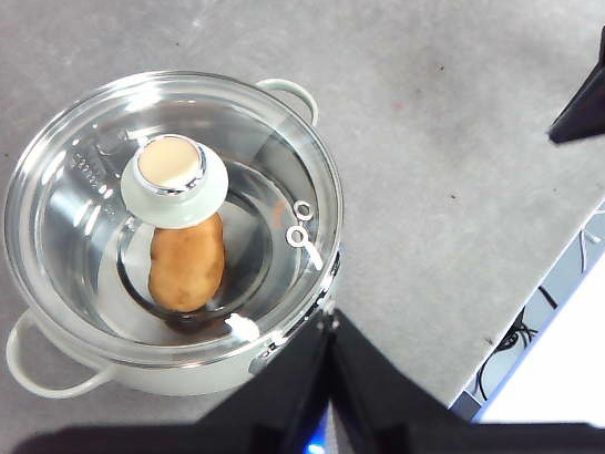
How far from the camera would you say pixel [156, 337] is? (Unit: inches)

approx. 17.6 in

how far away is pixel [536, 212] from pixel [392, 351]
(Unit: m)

approx. 0.239 m

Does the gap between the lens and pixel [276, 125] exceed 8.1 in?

yes

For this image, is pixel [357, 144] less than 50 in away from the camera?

yes

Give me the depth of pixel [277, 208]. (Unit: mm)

approx. 475 mm

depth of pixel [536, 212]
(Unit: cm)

approx. 56.3 cm

